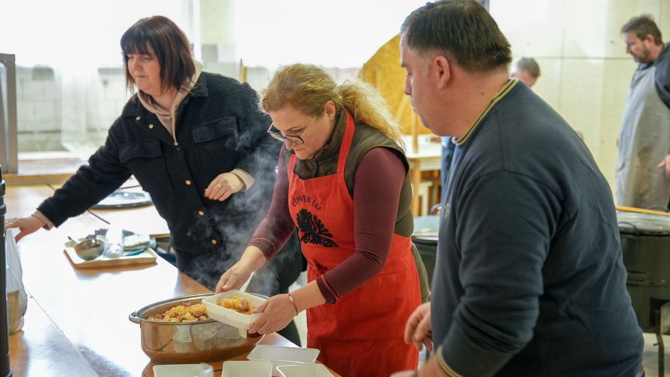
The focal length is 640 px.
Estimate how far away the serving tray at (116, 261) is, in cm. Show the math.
Edge pixels: (63, 250), (158, 258)
Physical size ≈ 37.2 cm
Apparent size = √((158 − 63)² + (258 − 250)²) = 95 px
Distance = focal length × physical size / apparent size = 640 × 37.2 / 95 = 250.6 cm
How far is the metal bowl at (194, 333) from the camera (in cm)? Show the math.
Edge pixels: (144, 353), (260, 337)
Physical size ≈ 29.1 cm
Apparent size = √((260 − 144)² + (353 − 337)²) = 117 px
Distance = focal length × physical size / apparent size = 640 × 29.1 / 117 = 159.2 cm
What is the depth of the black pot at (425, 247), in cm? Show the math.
Edge pixels: (437, 214), (430, 288)
Physical size ≈ 34.5 cm
Apparent size = √((437 − 430)² + (288 − 214)²) = 74 px
Distance = focal length × physical size / apparent size = 640 × 34.5 / 74 = 298.4 cm
